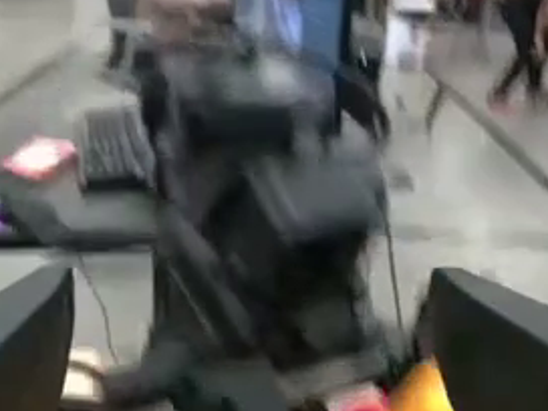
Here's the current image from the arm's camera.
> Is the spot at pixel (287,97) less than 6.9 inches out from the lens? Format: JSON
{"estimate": false}
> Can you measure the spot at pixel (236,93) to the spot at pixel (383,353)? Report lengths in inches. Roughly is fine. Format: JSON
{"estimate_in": 5}
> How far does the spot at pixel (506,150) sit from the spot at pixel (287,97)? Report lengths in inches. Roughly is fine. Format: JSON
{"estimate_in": 178}
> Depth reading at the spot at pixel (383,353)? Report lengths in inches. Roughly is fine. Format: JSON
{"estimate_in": 11}
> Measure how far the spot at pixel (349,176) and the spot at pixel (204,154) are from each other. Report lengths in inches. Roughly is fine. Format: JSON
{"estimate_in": 3}
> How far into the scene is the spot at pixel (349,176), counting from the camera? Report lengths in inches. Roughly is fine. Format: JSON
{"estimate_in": 11}
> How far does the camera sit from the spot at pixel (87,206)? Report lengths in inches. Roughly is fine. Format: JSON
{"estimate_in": 45}
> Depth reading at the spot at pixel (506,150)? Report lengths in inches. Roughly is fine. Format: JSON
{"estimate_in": 178}
